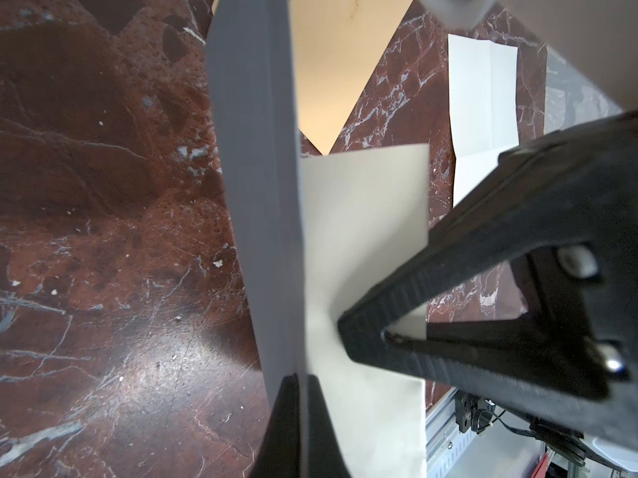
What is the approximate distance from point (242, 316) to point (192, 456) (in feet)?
0.328

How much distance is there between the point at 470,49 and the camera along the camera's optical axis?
1.135 ft

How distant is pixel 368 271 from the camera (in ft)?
0.289

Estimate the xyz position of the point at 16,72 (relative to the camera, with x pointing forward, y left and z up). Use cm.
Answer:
(11.7, 14.4, 7.4)

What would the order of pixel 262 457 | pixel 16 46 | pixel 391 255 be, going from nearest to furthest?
pixel 262 457, pixel 391 255, pixel 16 46

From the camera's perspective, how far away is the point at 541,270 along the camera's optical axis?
76 mm

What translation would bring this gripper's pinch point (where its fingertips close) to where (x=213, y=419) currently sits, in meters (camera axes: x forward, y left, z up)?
(0.101, 0.073, -0.077)

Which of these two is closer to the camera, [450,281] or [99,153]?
[450,281]

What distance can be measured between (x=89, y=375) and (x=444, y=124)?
39.3 cm

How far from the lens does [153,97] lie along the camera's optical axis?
0.495ft

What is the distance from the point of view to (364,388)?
100 millimetres

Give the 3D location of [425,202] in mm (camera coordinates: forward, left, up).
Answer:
(83, -32, 10)

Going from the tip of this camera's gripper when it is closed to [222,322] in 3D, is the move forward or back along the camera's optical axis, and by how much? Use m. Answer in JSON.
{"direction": "forward", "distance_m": 0.097}

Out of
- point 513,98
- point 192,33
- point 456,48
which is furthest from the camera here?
point 513,98

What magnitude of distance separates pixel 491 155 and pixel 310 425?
0.445m

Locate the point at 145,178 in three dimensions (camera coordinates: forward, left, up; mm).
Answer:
(153, 104, 34)

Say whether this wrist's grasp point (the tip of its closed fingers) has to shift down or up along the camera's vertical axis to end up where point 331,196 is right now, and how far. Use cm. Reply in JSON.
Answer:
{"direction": "up", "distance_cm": 6.2}

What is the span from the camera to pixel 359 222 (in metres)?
0.084

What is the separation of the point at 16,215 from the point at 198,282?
96mm

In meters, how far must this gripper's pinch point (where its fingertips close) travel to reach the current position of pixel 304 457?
0.032

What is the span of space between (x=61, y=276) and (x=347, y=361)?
15.5cm

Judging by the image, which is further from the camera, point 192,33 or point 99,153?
point 192,33

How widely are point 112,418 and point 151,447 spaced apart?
35 mm

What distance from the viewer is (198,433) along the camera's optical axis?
0.625 feet

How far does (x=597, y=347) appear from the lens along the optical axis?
65 mm

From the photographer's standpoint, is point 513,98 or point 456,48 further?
point 513,98

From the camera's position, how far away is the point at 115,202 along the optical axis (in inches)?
5.73
